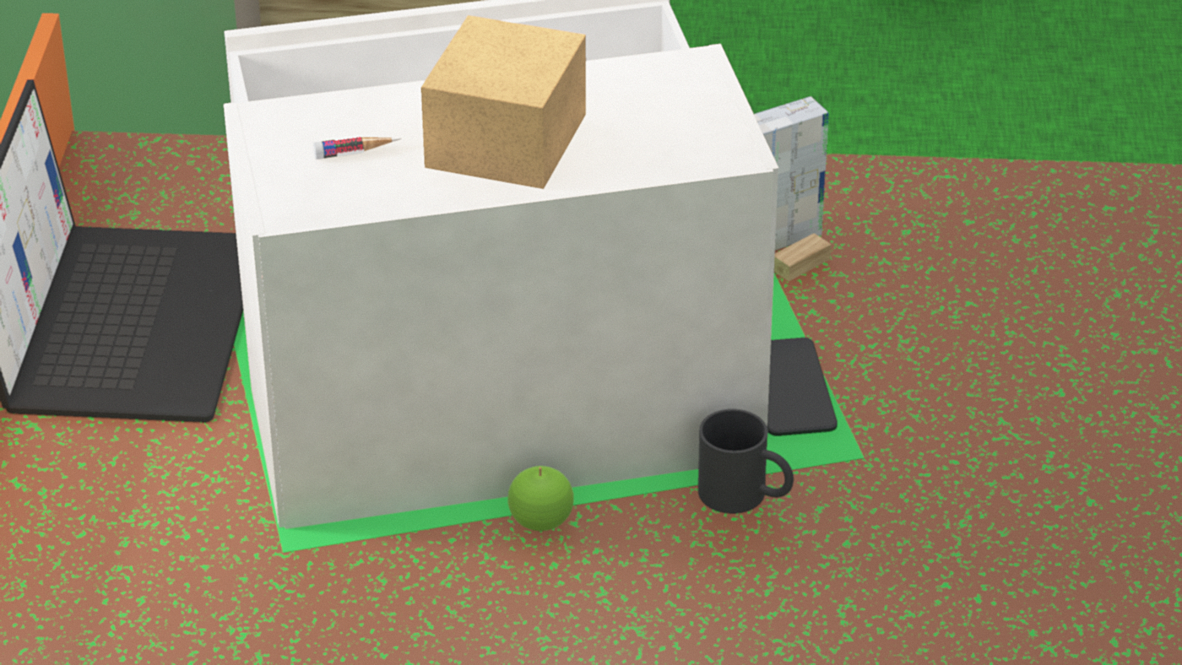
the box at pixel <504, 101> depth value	9.3 ft.
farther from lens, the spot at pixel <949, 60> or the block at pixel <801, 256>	The spot at pixel <949, 60>.
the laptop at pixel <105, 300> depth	11.0 ft.
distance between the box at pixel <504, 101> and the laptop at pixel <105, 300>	2.4 ft.
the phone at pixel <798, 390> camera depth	10.5 ft.
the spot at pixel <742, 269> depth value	9.7 ft.
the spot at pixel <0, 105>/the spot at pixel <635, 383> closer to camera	The spot at pixel <635, 383>.
